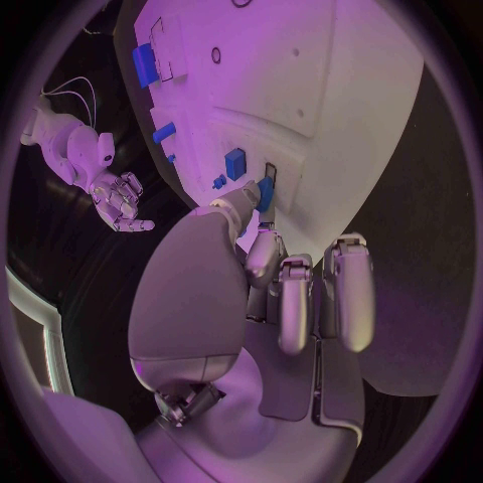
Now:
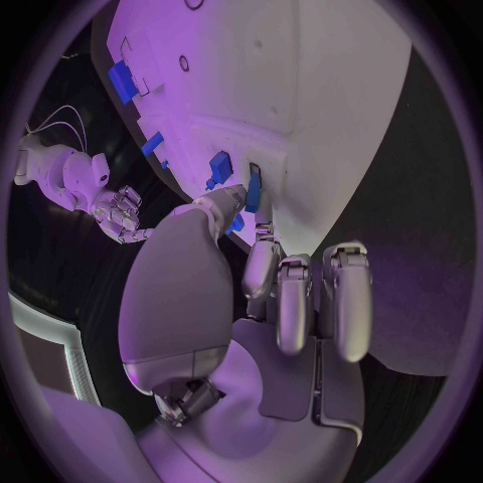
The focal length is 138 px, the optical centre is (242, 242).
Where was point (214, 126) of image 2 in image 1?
[234, 123]
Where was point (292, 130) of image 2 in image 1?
[313, 135]
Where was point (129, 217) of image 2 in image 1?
[128, 204]
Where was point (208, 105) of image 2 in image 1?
[233, 99]
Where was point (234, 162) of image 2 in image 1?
[249, 161]
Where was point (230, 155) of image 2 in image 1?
[247, 153]
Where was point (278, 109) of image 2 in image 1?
[304, 113]
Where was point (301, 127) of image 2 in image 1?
[322, 134]
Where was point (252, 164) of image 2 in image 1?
[268, 164]
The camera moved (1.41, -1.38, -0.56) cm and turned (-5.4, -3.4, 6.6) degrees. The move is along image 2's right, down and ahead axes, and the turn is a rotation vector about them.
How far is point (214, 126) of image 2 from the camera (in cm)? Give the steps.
Same point in image 1: (234, 123)
Lens distortion: too large to triangulate
Depth ~ 11.5 cm
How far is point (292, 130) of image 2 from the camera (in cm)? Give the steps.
Same point in image 1: (313, 135)
Lens distortion: too large to triangulate
Depth ~ 7.3 cm
